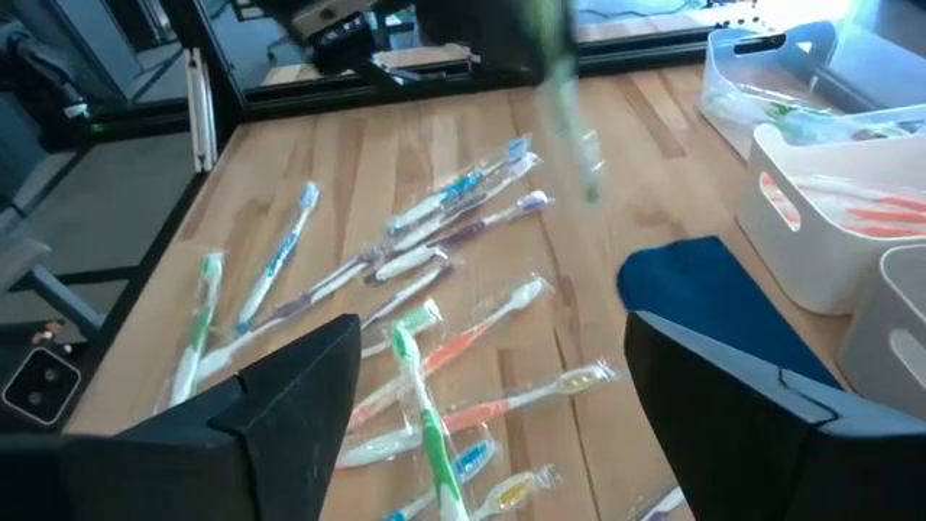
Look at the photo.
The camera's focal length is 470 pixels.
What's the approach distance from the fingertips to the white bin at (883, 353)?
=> About 12.9cm along the axis.
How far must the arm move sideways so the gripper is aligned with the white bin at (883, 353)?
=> Just about 22.4cm right.
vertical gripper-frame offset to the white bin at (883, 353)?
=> About 8.7cm down.
